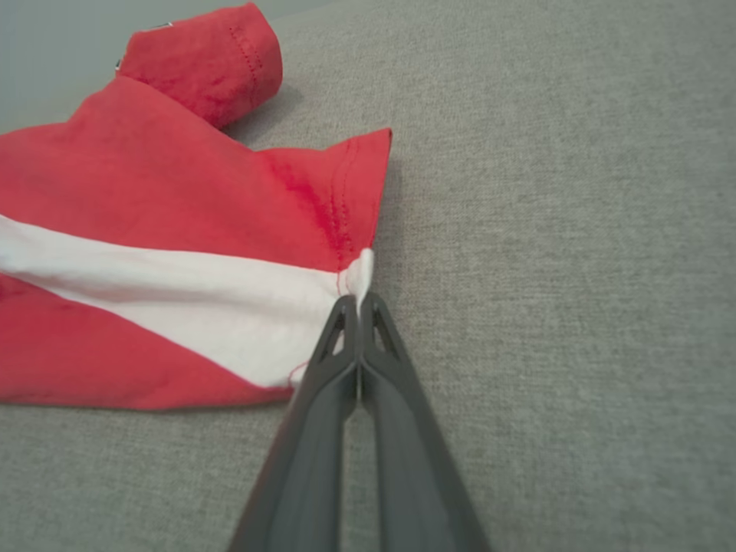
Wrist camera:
Input: Camera-to-point at (326, 341) range in mm?
Output: 88 millimeters
Input: Is distance camera to the point at (530, 186) smaller than 230 millimeters?
Output: yes
Input: Tell me the distance from the camera to the point at (349, 287). Measure in mm.
Output: 110 millimeters
Input: Range to the point at (420, 353) in mm?
Output: 108 millimeters
Input: Not the pixel distance, the real one: how far is the point at (326, 341) from the point at (420, 353) in mm?
Output: 33 millimeters
